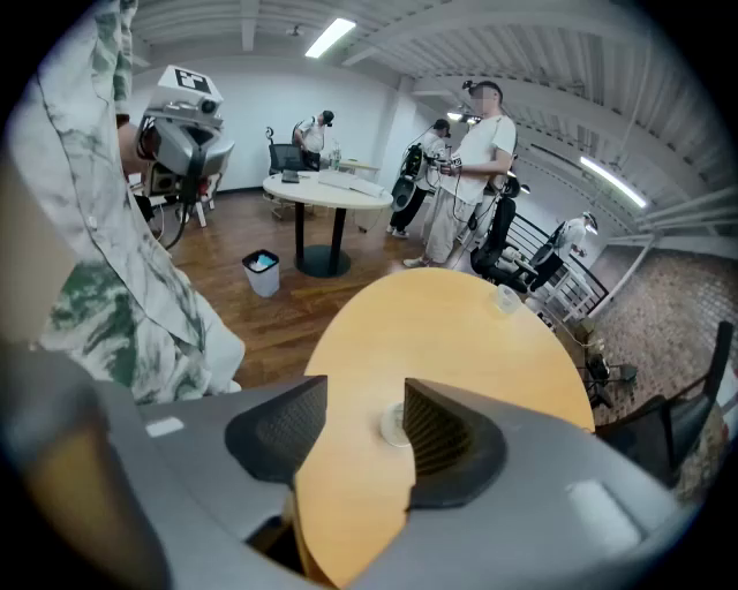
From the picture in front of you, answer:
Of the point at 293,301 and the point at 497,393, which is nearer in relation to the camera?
the point at 497,393

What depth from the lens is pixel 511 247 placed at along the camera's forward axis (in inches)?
59.71

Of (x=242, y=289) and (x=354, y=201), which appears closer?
(x=354, y=201)

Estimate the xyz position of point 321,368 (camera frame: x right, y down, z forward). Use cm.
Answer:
(-8.1, 12.8, 28.0)

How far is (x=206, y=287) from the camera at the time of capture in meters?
1.12

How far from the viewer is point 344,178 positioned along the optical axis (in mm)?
1119

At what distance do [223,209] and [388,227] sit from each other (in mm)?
2619

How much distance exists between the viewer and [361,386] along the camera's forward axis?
27.4cm

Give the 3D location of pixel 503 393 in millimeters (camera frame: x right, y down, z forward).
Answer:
(308, 229, 306)

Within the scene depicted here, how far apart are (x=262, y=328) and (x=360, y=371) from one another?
3.325 ft

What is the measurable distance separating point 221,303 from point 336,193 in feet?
3.74

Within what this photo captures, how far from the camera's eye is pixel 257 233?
5.867 ft

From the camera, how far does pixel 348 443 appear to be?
0.21 metres

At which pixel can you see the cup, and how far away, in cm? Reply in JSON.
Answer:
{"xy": [392, 425], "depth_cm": 22.7}

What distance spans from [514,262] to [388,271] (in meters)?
1.17

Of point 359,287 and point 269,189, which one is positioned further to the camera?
point 359,287

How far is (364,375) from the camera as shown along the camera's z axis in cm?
29.0

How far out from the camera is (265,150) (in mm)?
2424
